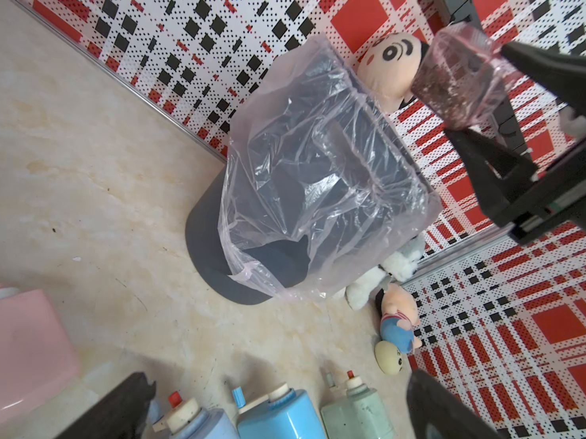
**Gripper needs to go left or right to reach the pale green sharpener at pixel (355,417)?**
right

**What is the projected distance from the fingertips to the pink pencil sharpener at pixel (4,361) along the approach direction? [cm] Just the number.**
4.5

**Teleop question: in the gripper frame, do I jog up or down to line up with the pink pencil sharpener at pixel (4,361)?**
down

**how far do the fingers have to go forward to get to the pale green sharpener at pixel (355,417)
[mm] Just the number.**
164

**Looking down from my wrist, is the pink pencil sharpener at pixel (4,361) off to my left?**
Yes

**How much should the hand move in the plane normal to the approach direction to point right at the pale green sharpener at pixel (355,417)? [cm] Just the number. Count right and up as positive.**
(11.2, -29.7)

